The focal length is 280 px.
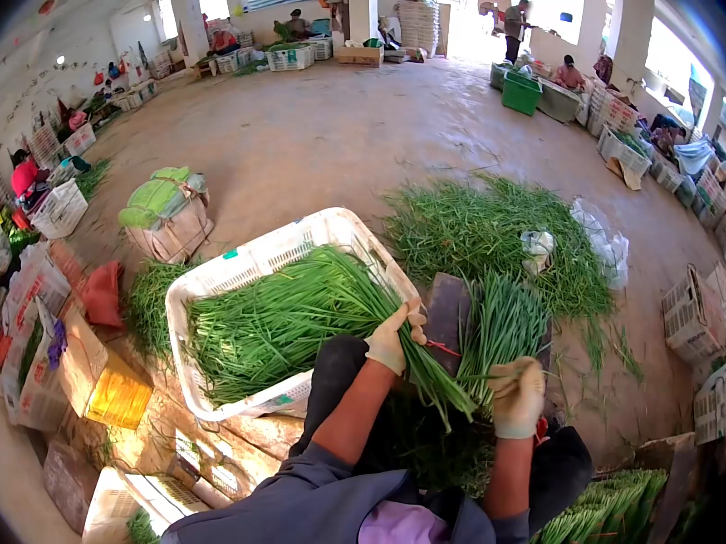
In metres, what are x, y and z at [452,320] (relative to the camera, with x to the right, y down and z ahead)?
(0.262, 0.140, 0.773)

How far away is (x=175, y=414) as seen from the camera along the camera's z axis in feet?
2.666

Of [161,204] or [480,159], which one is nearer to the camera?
[161,204]

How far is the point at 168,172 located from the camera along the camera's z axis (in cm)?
102.2

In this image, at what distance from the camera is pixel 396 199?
142.1cm

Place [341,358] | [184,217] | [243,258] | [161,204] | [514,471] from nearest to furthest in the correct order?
[514,471]
[341,358]
[243,258]
[161,204]
[184,217]

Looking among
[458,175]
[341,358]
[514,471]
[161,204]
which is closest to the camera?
[514,471]

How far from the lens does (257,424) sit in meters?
0.793

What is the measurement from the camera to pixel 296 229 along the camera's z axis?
2.898ft

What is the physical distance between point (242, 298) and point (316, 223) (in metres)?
0.350

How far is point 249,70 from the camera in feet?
10.489

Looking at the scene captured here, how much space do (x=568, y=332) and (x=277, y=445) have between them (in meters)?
1.276

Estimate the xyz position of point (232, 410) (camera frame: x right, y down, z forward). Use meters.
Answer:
(-0.307, 0.331, 0.552)

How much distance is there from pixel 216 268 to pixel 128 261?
3.411 feet

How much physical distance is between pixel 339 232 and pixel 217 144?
1641mm

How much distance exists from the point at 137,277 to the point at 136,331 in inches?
12.58

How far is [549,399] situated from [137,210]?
6.368 ft

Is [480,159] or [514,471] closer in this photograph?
[514,471]

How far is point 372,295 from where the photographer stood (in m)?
0.537

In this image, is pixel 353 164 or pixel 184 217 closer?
pixel 184 217

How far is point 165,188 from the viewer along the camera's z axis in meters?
1.003

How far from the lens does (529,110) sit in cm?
222.5

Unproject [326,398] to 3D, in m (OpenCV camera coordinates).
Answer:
(-0.068, 0.241, 0.487)
